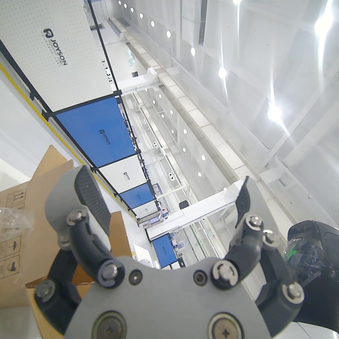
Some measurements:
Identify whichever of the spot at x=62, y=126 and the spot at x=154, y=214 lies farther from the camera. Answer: the spot at x=154, y=214
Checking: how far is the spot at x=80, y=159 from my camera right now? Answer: around 2.85 m
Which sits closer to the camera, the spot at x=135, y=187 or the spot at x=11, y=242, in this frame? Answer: the spot at x=11, y=242
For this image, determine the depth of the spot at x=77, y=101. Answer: around 2.19 m
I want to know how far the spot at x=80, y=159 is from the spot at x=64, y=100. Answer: around 1.10 m
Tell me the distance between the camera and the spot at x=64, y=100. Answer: around 2.11 m
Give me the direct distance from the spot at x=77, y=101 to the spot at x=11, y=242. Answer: around 2.47 m
